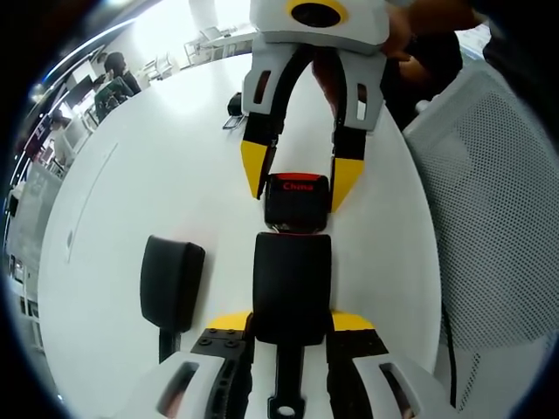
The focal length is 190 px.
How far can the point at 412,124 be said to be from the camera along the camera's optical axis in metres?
0.189

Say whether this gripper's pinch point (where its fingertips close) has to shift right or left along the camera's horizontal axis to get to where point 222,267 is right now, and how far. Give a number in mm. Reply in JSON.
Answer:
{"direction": "left", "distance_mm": 57}

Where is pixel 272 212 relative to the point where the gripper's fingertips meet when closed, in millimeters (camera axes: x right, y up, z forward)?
(-16, 66, 21)

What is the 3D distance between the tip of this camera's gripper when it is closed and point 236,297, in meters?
0.047

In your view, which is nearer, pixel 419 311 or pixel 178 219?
pixel 419 311

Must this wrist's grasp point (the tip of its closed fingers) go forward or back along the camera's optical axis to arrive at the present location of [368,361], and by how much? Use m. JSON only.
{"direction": "back", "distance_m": 0.065}

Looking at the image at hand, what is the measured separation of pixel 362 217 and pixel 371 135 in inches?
4.60

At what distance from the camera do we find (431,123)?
0.161m

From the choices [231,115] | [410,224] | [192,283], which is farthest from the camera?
[231,115]

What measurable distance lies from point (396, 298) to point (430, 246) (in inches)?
2.43

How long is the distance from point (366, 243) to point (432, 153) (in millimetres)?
163

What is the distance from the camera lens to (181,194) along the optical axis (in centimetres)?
17.2

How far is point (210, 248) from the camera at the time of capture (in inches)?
5.81

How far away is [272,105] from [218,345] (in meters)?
0.148

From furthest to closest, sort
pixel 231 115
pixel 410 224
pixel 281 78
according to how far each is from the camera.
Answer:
pixel 231 115 → pixel 410 224 → pixel 281 78

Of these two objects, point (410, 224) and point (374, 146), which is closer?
point (410, 224)

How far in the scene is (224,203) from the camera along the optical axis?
6.45 inches

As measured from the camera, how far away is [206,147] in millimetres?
197

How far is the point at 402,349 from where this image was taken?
10.4cm

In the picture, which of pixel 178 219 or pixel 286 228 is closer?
pixel 286 228

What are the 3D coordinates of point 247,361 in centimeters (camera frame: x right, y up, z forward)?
(-1.8, -6.3, 6.5)

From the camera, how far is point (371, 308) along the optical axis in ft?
0.401

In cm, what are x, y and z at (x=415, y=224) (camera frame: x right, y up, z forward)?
(12.1, -0.2, 14.6)

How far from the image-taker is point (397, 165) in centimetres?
17.4

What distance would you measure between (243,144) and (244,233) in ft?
0.237

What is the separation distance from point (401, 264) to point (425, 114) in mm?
201

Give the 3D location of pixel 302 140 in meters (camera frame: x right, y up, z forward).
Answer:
(0.016, 0.090, 0.191)
